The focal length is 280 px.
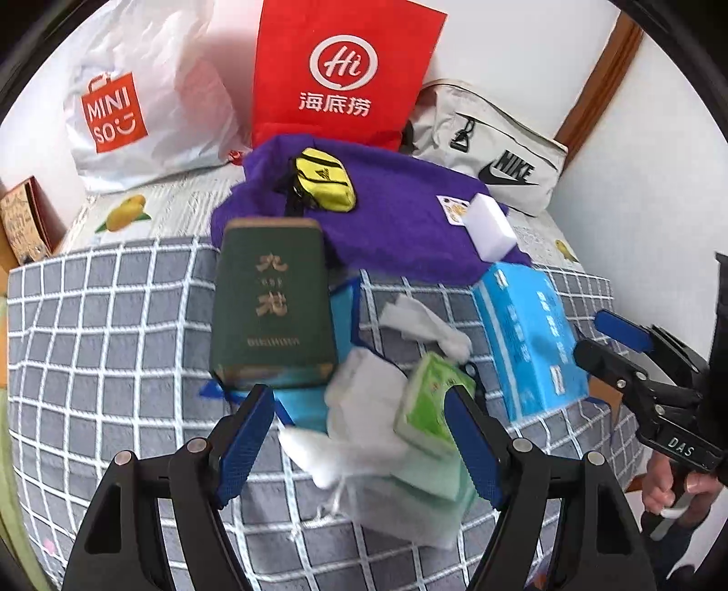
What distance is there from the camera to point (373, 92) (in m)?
0.288

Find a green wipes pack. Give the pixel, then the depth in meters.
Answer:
[432, 400], 0.189 meters

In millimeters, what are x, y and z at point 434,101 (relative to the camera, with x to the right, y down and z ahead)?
(122, -348, 343)

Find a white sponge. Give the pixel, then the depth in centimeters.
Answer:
(493, 224), 30.3 centimeters

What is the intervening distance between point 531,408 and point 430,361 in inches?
4.15

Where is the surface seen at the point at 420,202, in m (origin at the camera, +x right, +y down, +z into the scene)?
(0.085, -0.157, 0.361)

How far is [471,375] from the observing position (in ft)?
0.807

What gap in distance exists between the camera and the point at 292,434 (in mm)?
169

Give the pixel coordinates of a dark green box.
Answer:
(272,299)

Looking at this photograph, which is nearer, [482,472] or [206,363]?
[482,472]

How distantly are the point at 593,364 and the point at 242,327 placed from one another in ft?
0.694

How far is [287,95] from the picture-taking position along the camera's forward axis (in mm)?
278

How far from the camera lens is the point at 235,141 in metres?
0.321

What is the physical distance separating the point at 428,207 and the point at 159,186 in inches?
14.79

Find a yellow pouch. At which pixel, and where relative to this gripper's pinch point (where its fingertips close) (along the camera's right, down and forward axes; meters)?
(326, 183), offset (-0.037, -0.184, 0.159)

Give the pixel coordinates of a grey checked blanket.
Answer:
(113, 318)

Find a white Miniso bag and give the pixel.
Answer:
(136, 100)

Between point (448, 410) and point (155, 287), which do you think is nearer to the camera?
point (448, 410)

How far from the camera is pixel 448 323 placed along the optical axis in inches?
10.76

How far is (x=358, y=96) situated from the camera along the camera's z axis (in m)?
0.292

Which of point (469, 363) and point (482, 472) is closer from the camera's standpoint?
point (482, 472)

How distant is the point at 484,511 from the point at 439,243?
11.67 inches

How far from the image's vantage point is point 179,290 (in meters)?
0.205
